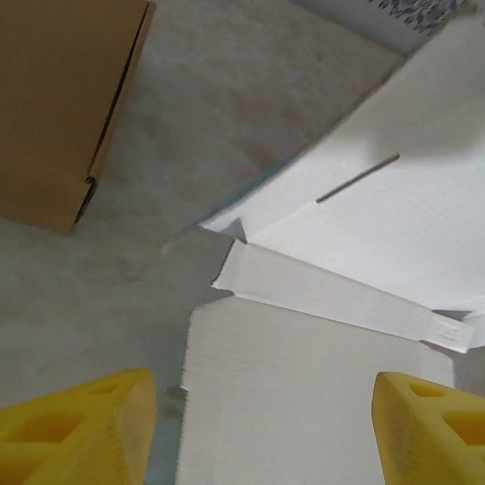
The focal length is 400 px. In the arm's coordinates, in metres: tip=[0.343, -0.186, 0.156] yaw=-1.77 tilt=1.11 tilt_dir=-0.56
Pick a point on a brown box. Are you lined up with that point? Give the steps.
Brown box: pixel (36, 101)
Spot straight below the gripper: (97, 435)
Offset right in the picture ≈ -0.073 m
Offset up in the picture ≈ 0.137 m
Picture right, in the arm's axes = (cos(yaw), sin(yaw)) = (cos(-1.77), sin(-1.77)) = (-0.198, -0.980)
Picture up, in the arm's axes = (-sin(yaw), cos(yaw)) = (0.980, -0.198)
Move = offset right · picture right + offset up · picture up = -0.073 · (-0.198, -0.980) + 0.137 · (0.980, -0.198) = (0.149, 0.044) m
New position = tip + move = (0.343, -0.186) + (0.149, 0.044) = (0.492, -0.142) m
Length of the move = √(0.149² + 0.044²) = 0.155 m
Lined up (within 0.02 m)? 0.155 ≥ 0.02, so no
